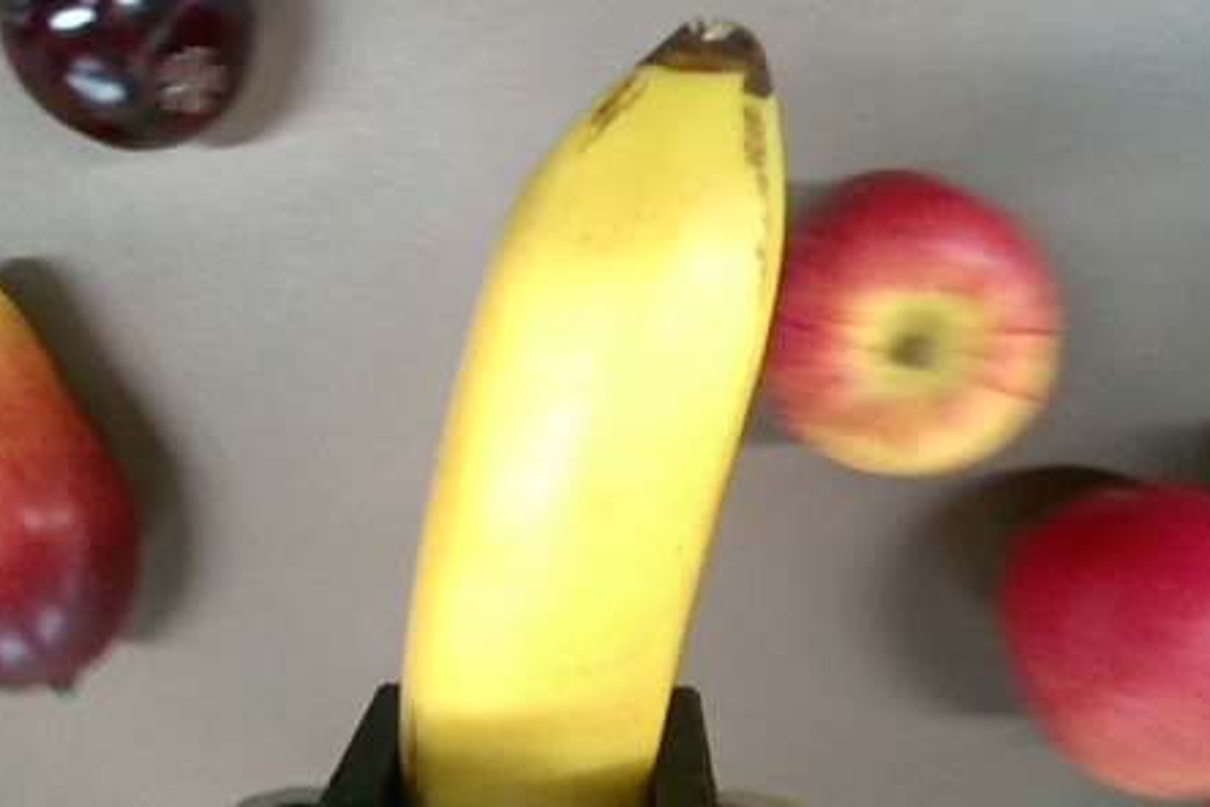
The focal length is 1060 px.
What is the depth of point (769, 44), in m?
0.282
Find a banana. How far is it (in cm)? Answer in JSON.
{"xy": [625, 309], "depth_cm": 11.7}
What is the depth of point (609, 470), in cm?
11.9
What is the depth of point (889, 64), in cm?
28.1
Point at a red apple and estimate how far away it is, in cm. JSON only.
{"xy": [1175, 650], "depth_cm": 24.1}
